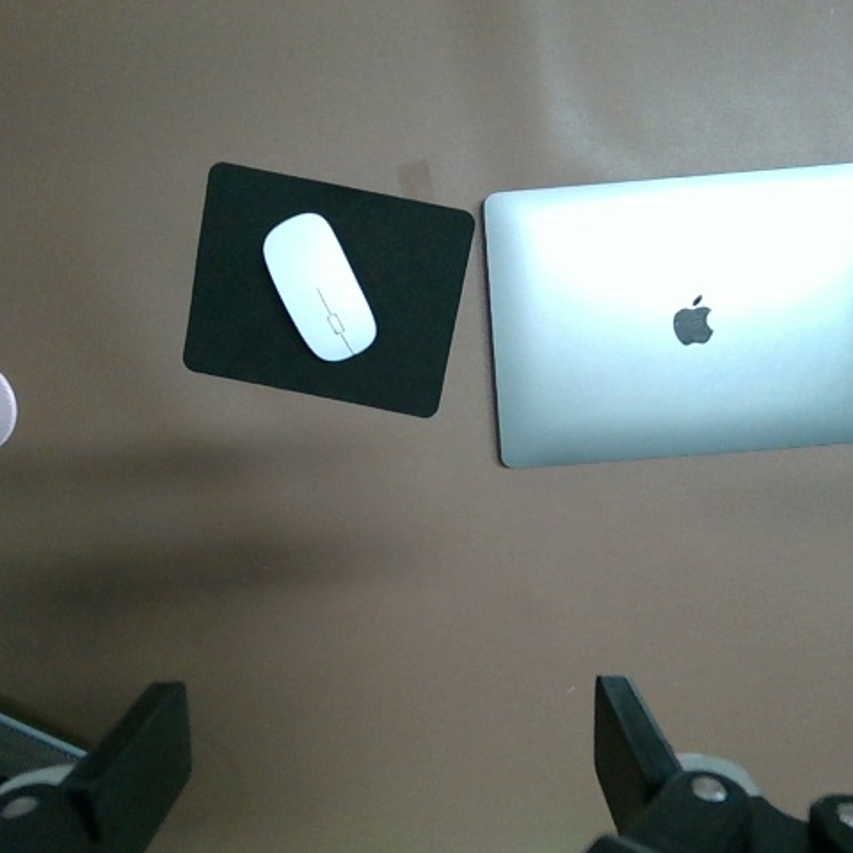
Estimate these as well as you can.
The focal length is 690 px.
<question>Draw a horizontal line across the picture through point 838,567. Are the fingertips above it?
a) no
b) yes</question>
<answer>a</answer>
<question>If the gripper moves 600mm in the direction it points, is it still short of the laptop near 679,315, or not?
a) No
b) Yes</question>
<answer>a</answer>
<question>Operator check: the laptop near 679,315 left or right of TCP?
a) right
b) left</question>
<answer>a</answer>
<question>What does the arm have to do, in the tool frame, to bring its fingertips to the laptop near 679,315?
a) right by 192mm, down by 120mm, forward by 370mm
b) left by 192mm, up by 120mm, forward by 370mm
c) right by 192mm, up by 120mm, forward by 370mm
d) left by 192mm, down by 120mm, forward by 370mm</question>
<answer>c</answer>
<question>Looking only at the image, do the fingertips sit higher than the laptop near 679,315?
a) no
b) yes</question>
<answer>a</answer>
